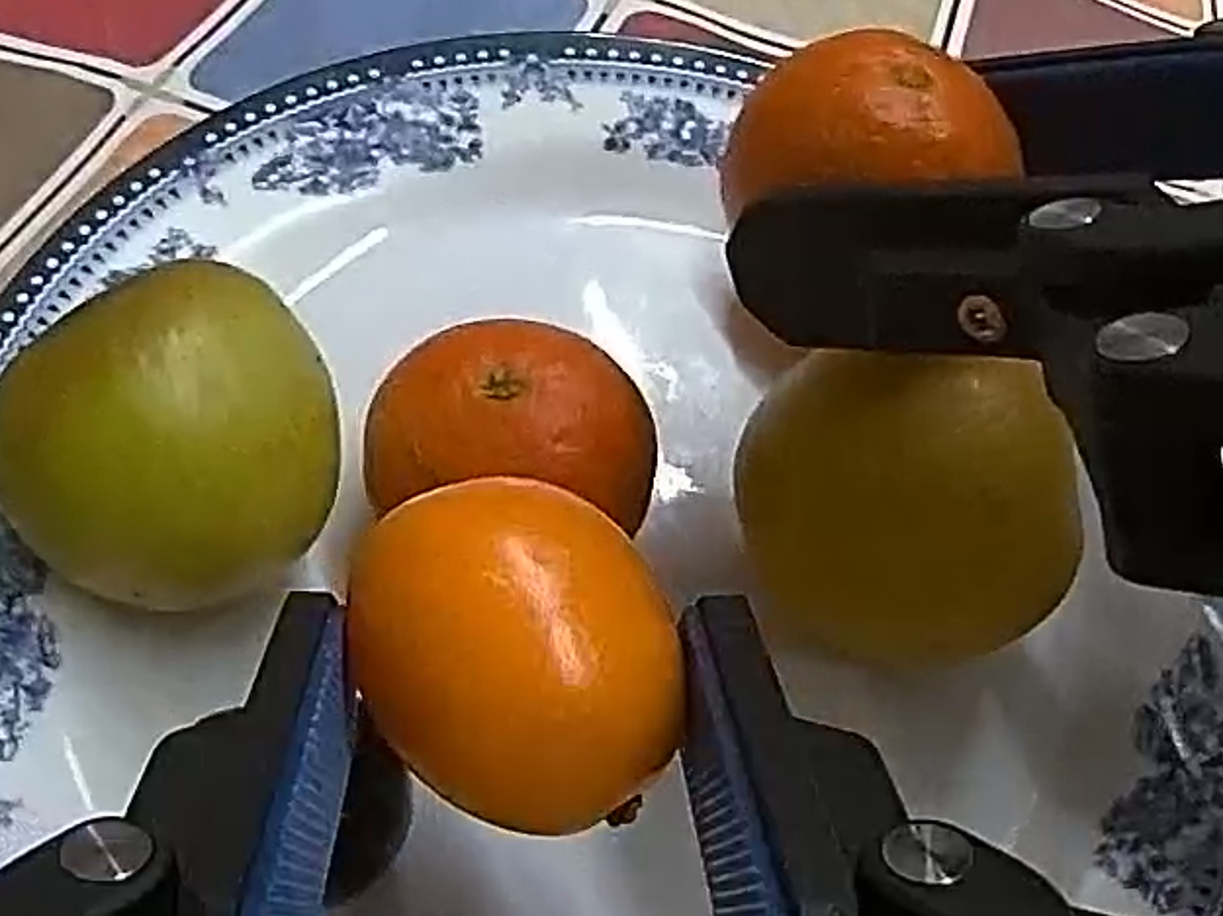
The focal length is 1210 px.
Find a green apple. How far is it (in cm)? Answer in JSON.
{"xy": [163, 435], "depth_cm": 14.1}
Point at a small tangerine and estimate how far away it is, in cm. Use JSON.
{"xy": [511, 419], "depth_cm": 15.8}
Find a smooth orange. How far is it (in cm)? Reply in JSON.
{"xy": [521, 660], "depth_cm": 10.3}
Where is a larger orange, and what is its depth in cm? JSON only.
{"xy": [873, 132], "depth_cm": 13.9}
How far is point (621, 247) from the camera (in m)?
0.22
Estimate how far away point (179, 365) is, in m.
0.14
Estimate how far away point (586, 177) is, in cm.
22.4
